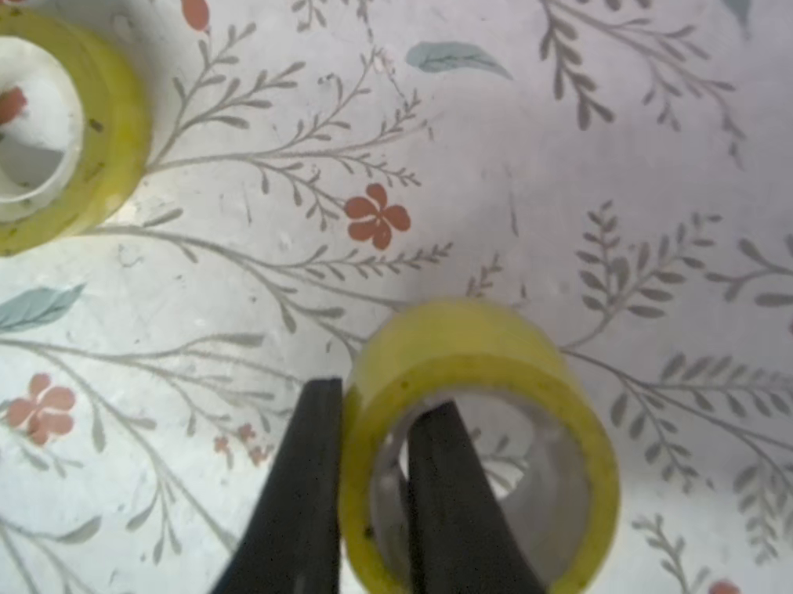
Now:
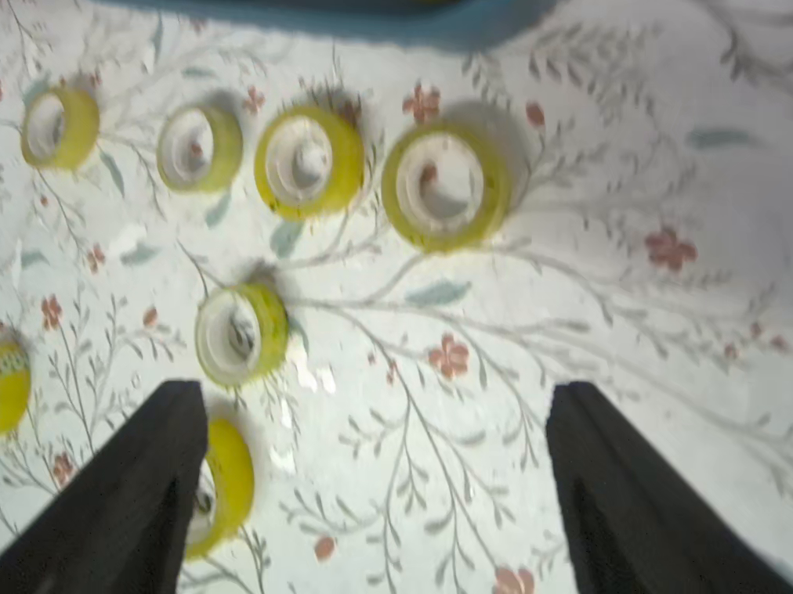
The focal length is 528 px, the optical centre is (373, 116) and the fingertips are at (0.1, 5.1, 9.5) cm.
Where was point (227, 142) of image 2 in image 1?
out of view
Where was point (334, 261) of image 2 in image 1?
out of view
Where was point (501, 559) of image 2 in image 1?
out of view
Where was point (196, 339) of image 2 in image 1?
out of view
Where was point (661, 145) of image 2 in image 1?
[376, 64]
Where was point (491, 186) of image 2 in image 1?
[98, 129]
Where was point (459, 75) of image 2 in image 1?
out of view
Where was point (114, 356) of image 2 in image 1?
out of view
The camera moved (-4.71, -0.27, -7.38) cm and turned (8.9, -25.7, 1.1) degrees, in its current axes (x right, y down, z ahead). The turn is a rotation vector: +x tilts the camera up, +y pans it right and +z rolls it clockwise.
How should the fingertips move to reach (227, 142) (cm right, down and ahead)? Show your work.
Match in image 1: out of view, so can't triangulate
Estimated depth: about 26.4 cm
Right of the camera = (x - centre x) * depth / focal length = (227 - 373) * 26.4 / 528 = -7.3 cm
Down from the camera = (y - centre y) * depth / focal length = (142 - 116) * 26.4 / 528 = 1.3 cm
Offset = (right, down, depth) - fingertips = (-7.3, 1.3, 26.4) - (0.1, 5.1, 9.5) = (-7.4, -3.8, 16.9) cm
Would closing now pinch that exact spot? no
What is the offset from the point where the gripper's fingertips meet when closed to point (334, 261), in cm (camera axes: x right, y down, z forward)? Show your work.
Match in image 1: out of view, so can't triangulate
Estimated depth: about 23.7 cm
Right of the camera: about -1.7 cm
Down from the camera: about 6.1 cm
Offset = (right, down, depth) - fingertips = (-1.7, 6.1, 23.7) - (0.1, 5.1, 9.5) = (-1.8, 1.0, 14.2) cm
Would closing now pinch that exact spot? no
